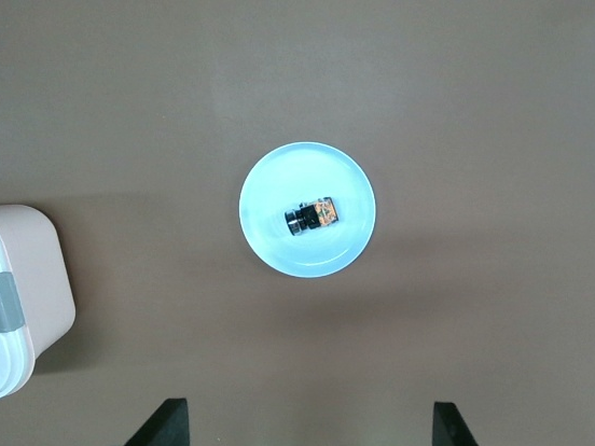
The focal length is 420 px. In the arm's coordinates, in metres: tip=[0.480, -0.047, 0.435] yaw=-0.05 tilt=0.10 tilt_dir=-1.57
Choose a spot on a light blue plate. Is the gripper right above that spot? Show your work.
Light blue plate: at (298, 172)
Spot straight below the gripper: (329, 235)
Error right in the picture: about -0.042 m
Error up in the picture: about 0.087 m
Picture right, in the arm's axes = (cos(yaw), sin(yaw)) = (cos(-0.05), sin(-0.05)) = (0.999, -0.050)
Picture up, in the arm's axes = (-sin(yaw), cos(yaw)) = (0.050, 0.999)
Move = error right * picture right + error up * picture up = -0.042 * (0.999, -0.050) + 0.087 * (0.050, 0.999) = (-0.038, 0.089) m
Target = tip + move = (0.480, -0.047) + (-0.038, 0.089) = (0.442, 0.042) m
Length of the move = sqrt((-0.038)^2 + 0.089^2) = 0.097 m
Lined up (within 0.02 m)? 0.097 >= 0.02, so no
